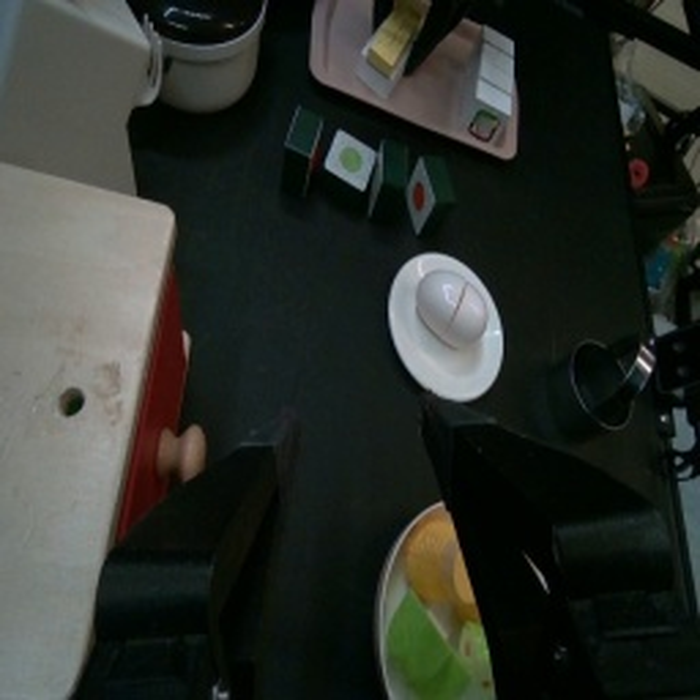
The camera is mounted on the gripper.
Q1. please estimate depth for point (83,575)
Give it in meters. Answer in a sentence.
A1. Relative to the camera, point (83,575) sits at a depth of 0.140 m.

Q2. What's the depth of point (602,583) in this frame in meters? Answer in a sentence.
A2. From the lens, point (602,583) is about 0.072 m away.

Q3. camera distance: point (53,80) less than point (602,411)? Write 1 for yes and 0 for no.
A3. 1

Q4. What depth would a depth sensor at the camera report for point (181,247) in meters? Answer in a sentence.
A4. Point (181,247) has a depth from the camera of 0.320 m.

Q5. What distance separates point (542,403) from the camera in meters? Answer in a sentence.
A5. As far as I can tell, point (542,403) is 0.359 m from the camera.

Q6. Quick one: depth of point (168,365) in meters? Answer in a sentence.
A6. Seen from the camera, point (168,365) lies at a depth of 0.212 m.

